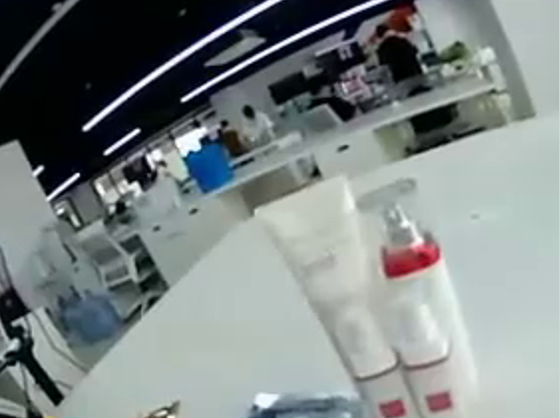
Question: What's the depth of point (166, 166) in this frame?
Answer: 5.13 m

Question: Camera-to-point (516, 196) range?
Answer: 0.56 m

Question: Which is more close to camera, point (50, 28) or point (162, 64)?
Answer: point (50, 28)

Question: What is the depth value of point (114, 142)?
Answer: 5.73 m

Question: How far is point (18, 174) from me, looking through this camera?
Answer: 4.23 m

